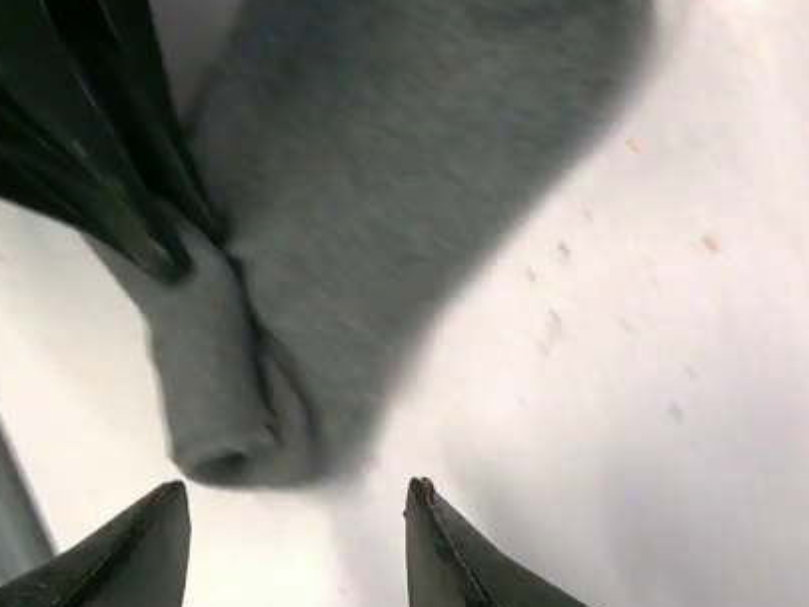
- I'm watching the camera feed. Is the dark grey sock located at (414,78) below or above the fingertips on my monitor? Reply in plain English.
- In the picture, the dark grey sock located at (414,78) is above the fingertips.
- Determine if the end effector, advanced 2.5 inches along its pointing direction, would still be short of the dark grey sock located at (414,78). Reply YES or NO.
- YES.
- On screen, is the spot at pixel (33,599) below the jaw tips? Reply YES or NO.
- YES.
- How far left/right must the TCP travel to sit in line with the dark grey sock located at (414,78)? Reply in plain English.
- Taken left-right from the claw, the dark grey sock located at (414,78) is located 27 millimeters to the right.
